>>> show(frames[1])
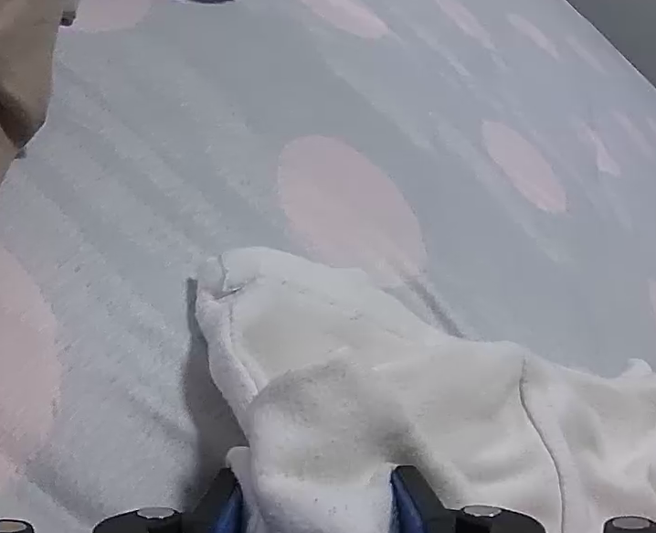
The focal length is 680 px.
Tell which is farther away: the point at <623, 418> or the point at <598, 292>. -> the point at <598, 292>
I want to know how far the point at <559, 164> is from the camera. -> 45 cm
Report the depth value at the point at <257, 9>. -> 33 cm
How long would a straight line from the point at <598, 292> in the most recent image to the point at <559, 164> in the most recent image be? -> 13 cm
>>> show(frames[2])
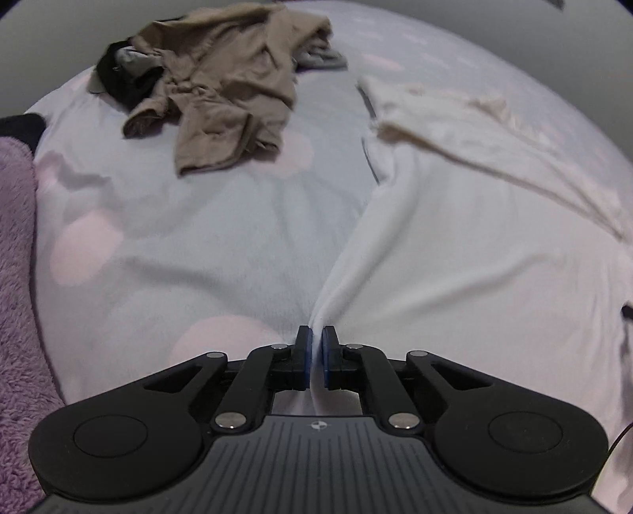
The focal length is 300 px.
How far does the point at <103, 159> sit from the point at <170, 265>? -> 16 cm
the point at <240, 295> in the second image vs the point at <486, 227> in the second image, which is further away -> the point at <486, 227> in the second image
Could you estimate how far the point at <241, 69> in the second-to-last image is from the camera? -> 28 cm
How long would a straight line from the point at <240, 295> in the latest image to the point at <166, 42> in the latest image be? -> 35 cm
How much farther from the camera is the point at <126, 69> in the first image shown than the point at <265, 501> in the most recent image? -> 20 cm
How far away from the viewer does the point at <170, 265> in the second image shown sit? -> 18 cm
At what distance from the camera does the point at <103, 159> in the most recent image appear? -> 22 cm
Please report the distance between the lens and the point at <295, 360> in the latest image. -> 10 cm
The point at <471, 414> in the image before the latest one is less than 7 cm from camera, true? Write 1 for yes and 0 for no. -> 0
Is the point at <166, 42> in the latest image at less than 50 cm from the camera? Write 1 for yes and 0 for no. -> 1
